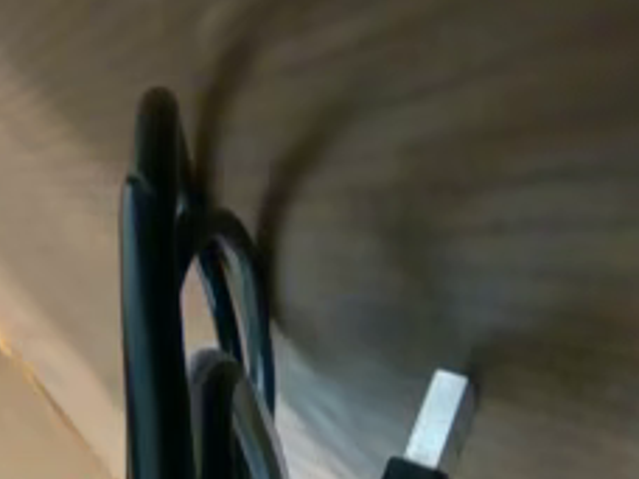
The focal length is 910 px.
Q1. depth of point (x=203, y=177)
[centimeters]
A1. About 14.6 centimetres

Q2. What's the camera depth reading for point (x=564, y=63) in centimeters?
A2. About 7.0 centimetres

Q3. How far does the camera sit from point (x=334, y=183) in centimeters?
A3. About 11.0 centimetres

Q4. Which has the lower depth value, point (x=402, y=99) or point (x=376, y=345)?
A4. Point (x=402, y=99)

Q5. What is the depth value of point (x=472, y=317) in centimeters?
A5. About 10.5 centimetres

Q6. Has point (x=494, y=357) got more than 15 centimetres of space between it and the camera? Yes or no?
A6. No

